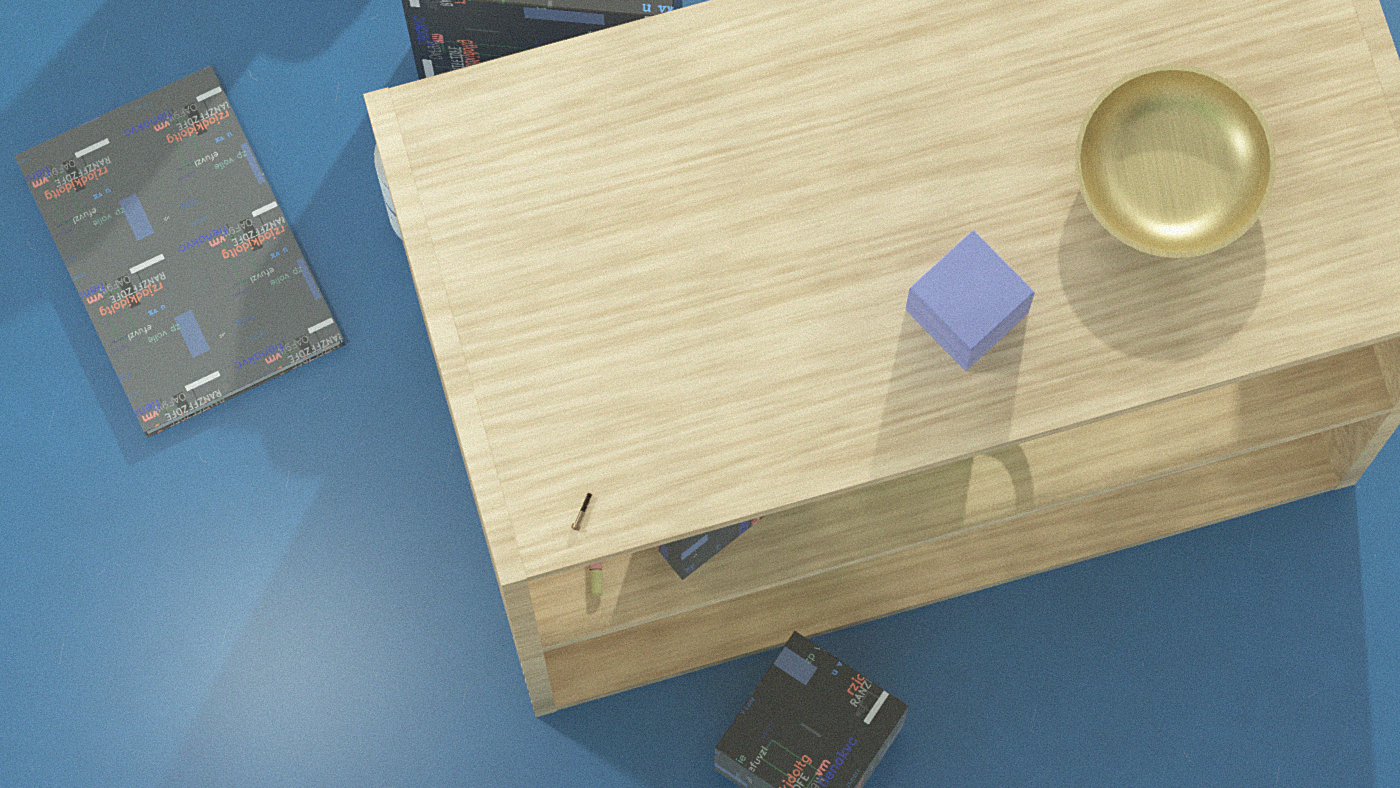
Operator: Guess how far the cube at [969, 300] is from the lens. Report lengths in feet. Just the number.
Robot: 6.9
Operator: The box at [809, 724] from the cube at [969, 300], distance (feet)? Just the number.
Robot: 1.4
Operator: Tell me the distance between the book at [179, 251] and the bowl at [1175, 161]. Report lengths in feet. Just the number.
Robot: 2.3
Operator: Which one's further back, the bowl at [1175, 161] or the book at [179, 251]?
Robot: book
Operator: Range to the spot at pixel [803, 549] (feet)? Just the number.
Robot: 7.6
